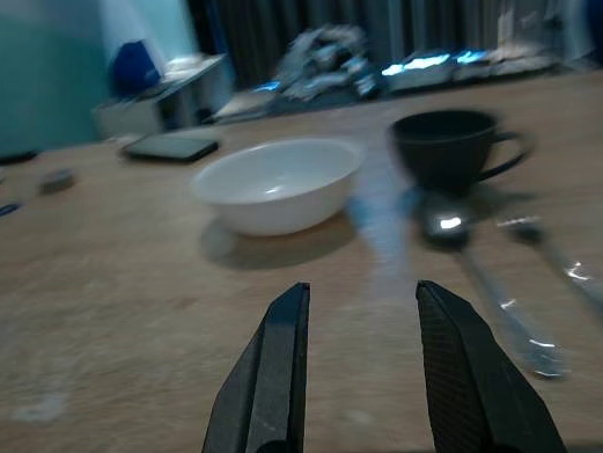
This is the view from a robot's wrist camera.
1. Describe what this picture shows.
A blurry view past two black gripper fingers shows a white bowl, a dark cup, a spoon and another metal utensil on a light brown tabletop, with a cluttered background.
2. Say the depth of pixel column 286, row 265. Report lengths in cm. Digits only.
36.7
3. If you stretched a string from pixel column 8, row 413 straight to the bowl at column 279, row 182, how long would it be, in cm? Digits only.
28.4
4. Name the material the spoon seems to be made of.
shiny metal
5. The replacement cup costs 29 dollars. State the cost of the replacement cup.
The replacement cup costs 29 dollars.
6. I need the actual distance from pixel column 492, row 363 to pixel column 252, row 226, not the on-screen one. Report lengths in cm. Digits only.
32.6
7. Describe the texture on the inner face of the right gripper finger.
fine ridges
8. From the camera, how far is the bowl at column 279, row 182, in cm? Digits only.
46.7
